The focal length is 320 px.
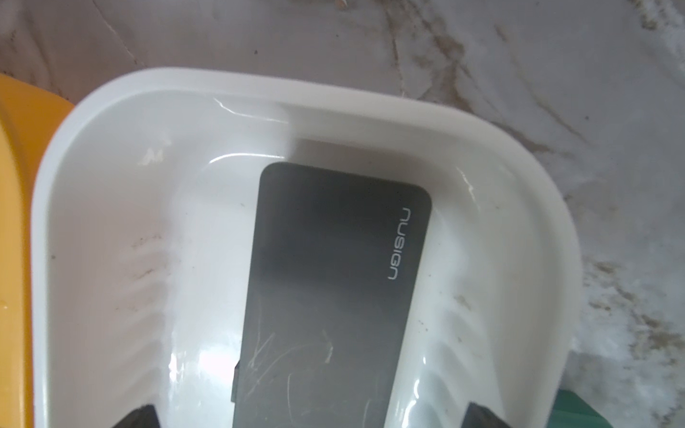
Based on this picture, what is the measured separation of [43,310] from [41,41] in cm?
13.2

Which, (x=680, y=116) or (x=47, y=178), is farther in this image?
(x=680, y=116)

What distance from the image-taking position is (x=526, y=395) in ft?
0.314

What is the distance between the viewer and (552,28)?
146 millimetres

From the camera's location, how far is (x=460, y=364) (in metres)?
0.156

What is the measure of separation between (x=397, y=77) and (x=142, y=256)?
0.450 feet

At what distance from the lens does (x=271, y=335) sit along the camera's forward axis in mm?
133

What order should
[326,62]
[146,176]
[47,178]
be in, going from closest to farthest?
[47,178], [146,176], [326,62]

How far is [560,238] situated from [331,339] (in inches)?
3.41

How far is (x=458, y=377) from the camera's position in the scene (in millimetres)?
156

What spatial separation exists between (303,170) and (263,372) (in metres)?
0.084

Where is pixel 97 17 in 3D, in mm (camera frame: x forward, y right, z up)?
(150, -117, 87)

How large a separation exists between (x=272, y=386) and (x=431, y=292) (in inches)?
3.31

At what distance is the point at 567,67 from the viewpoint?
14.8cm

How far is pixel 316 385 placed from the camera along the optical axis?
0.443 feet

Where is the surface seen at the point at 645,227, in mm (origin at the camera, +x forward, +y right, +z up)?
(153, 131, -6)

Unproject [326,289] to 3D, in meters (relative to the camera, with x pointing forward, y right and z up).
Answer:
(0.130, -0.007, -0.029)

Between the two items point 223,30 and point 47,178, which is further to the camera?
point 223,30

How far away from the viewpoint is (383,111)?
8.8 cm

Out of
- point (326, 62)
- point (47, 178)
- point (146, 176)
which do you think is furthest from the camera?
point (326, 62)

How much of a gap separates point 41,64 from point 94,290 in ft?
0.386

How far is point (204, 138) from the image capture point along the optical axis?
0.137m
